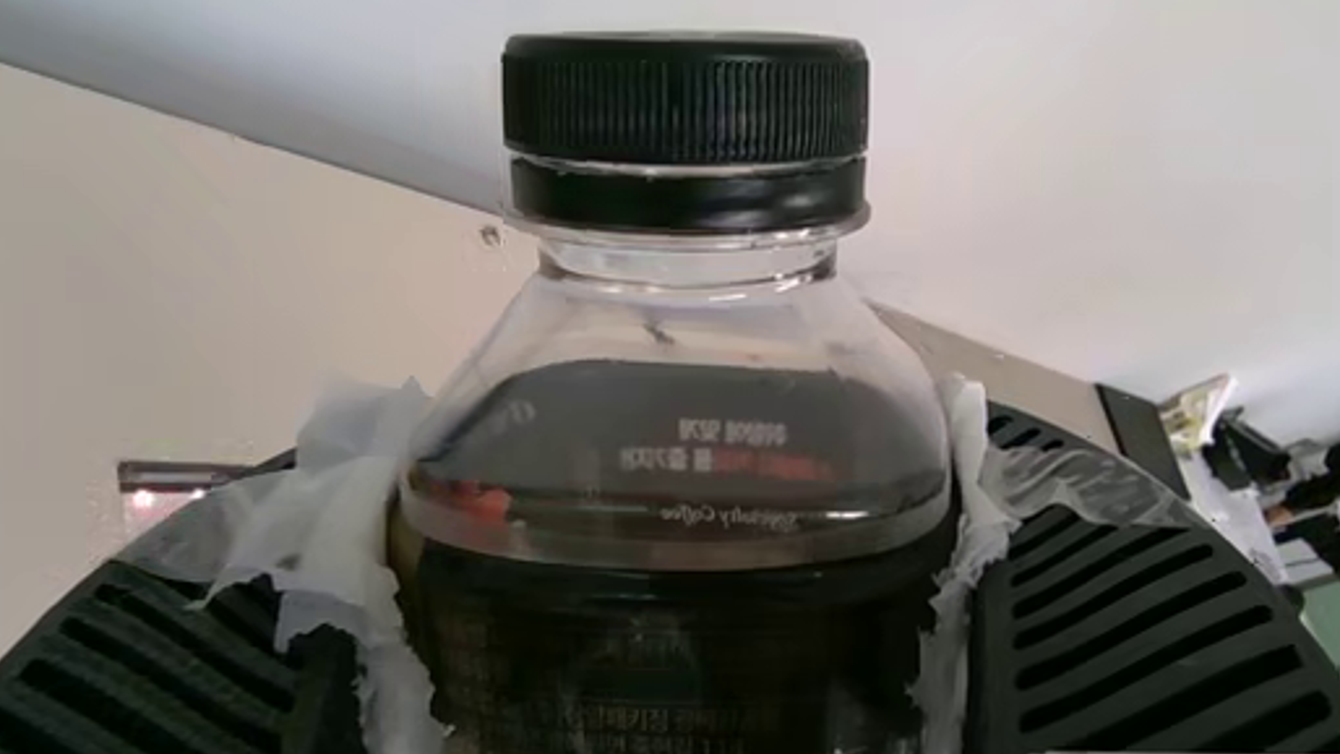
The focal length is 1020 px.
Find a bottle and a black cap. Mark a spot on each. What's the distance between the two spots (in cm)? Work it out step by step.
Bottle: at (668, 530), depth: about 9.0 cm
Black cap: at (645, 100), depth: about 9.1 cm
Difference across the image: about 3.9 cm
Depth difference = 9.1 - 9.0 = 0.1 cm
Distance = sqrt(difference across the image^2 + depth difference^2) = sqrt(3.9^2 + 0.1^2) = 3.9 cm
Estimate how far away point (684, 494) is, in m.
0.09
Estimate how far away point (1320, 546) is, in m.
2.90
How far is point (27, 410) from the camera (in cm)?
43.8
